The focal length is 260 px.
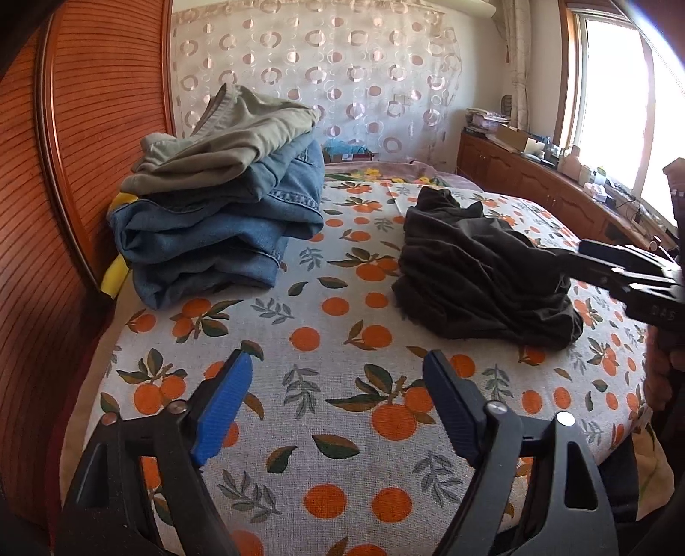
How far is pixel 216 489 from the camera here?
0.10 metres

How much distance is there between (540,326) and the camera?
165mm

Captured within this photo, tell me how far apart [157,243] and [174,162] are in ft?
0.19

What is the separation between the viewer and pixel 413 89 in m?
1.54

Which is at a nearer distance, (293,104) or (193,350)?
(193,350)

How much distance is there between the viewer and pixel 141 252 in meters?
0.15

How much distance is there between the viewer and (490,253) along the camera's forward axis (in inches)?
7.13

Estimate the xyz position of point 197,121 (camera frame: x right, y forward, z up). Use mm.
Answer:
(-1026, 1485, 1235)

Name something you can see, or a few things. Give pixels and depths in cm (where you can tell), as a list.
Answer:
- wooden headboard (84, 170)
- black pants (479, 273): 17.3 cm
- wooden cabinet (535, 180): 118.4 cm

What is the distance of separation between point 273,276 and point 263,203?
0.208 feet

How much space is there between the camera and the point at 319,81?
1.47 m

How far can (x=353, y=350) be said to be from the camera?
0.568ft

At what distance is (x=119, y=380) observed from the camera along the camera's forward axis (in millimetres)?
136

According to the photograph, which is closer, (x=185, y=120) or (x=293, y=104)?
(x=293, y=104)

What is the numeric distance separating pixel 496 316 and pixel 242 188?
0.645ft

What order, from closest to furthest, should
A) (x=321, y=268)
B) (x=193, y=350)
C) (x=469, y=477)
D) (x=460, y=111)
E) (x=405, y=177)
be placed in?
(x=469, y=477) < (x=193, y=350) < (x=321, y=268) < (x=405, y=177) < (x=460, y=111)

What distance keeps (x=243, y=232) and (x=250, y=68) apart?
6.449ft

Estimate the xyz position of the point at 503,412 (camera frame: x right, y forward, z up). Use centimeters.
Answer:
(5.2, 6.4, -3.9)
